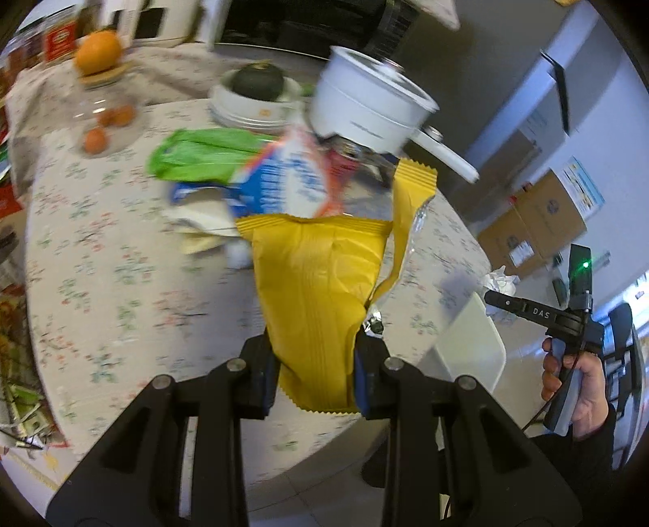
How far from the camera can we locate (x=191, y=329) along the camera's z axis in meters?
0.21

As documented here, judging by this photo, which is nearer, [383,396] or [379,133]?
[383,396]

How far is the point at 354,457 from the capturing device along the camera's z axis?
447 millimetres

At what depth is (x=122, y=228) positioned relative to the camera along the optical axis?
22.3 centimetres

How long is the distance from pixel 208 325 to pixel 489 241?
1.36m

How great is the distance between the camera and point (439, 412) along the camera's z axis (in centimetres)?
6.1

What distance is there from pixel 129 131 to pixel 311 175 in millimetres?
350

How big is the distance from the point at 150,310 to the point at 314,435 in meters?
0.20

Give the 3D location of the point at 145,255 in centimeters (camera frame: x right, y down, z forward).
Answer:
(-18.0, 0.0, 22.3)

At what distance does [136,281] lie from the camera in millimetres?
205

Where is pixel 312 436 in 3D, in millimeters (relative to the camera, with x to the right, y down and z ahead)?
(-1, 175, 194)

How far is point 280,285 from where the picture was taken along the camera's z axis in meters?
0.09

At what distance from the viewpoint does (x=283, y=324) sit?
3.48 inches

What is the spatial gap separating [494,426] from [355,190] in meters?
0.40

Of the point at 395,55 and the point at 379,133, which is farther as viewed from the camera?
the point at 395,55

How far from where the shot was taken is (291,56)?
43.5 centimetres

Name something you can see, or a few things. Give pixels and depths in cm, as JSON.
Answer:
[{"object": "table", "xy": [102, 251], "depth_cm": 19.9}, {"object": "orange-and-blue carton", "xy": [292, 178], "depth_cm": 18.7}, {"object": "yellow wrapper", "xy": [321, 292], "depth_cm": 8.7}, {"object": "white pot", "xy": [365, 106], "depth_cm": 36.0}]

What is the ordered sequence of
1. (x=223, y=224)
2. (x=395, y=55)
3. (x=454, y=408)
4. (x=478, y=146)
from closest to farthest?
(x=454, y=408)
(x=223, y=224)
(x=395, y=55)
(x=478, y=146)
